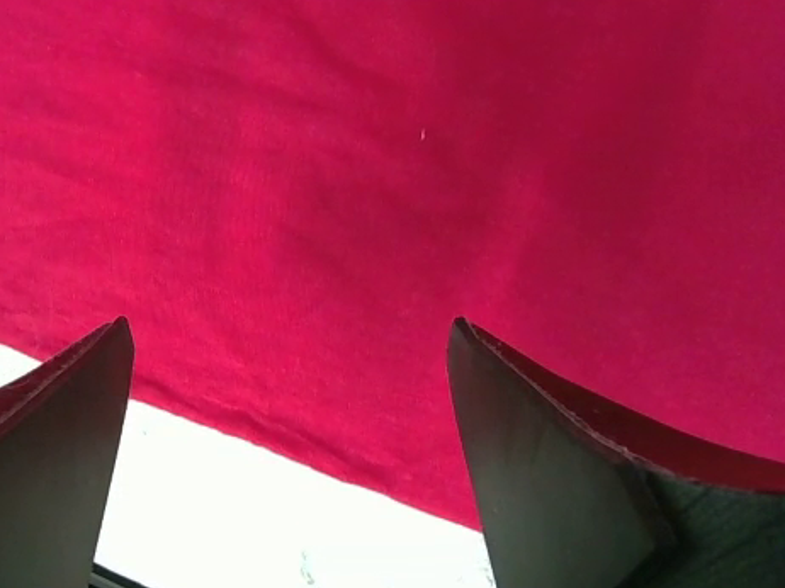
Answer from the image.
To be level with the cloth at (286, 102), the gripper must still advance 6.3 cm.
